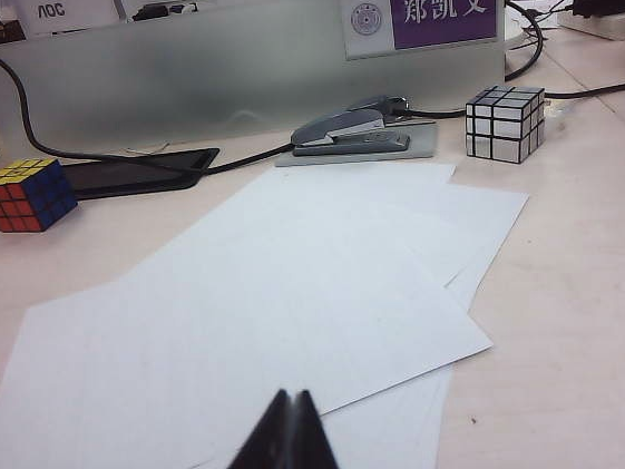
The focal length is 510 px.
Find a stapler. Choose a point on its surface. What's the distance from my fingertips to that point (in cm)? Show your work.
Where the fingertips would meet: at (292, 397), depth ≈ 9.6 cm
Stapler: at (353, 129), depth ≈ 56.8 cm
Forward = object depth - fingertip depth = 56.8 - 9.6 = 47.2 cm
Right of the fingertips ≈ 2.5 cm
Down from the fingertips ≈ -11.6 cm
Straight-line distance = √(forward² + right² + down²) = √(47.2² + 2.5² + (-11.6)²) = 48.7 cm
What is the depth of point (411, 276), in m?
0.37
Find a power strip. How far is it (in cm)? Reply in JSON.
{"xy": [618, 26], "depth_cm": 80.0}
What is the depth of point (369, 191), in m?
0.49
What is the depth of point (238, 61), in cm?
65.4
